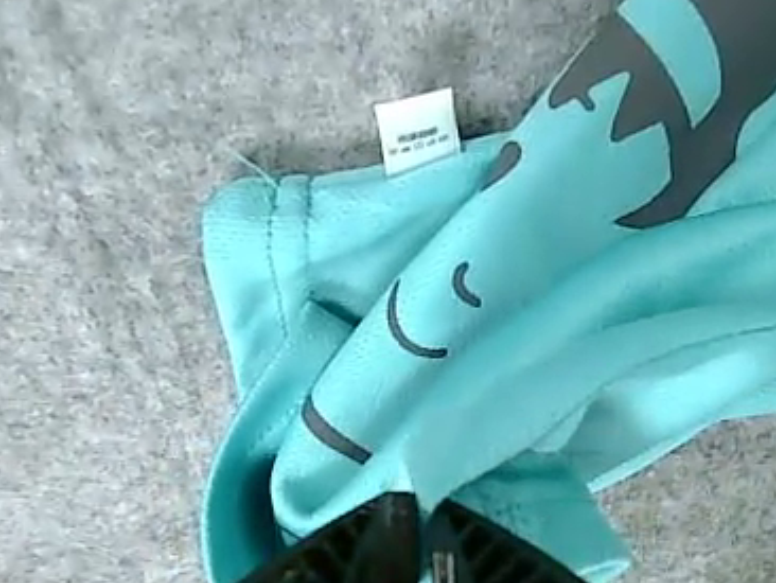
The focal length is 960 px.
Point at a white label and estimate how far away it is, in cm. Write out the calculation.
Position in the image: (416, 130)
Endpoints: (380, 141), (456, 123)
Size in the image = √((456 - 380)² + (141 - 123)²) = 78 px
Physical size ≈ 1.5 cm
Distance = focal length × physical size / size in the image = 960 × 1.5 / 78 = 18.5 cm
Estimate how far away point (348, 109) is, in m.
0.180
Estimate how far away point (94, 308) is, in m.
0.197
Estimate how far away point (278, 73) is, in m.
0.177
